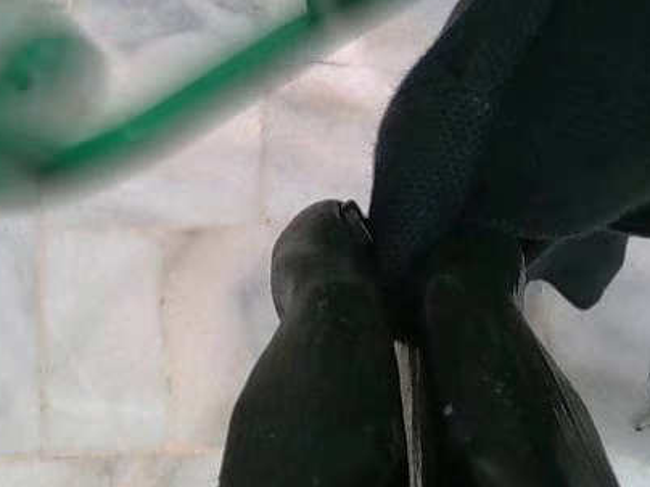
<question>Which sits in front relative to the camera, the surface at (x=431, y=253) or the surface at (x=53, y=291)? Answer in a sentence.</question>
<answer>The surface at (x=431, y=253) sits closer.</answer>
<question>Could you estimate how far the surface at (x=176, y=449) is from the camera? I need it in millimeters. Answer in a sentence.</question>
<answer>It's 699 millimetres away.</answer>
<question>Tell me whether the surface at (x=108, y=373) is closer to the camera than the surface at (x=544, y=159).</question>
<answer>no</answer>
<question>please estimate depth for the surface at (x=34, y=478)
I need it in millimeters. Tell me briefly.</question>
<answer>Approximately 704 millimetres.</answer>
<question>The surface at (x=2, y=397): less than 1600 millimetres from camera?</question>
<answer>yes</answer>
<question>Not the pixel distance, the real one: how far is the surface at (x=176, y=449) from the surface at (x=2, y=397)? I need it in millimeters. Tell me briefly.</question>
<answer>Roughly 203 millimetres in a straight line.</answer>
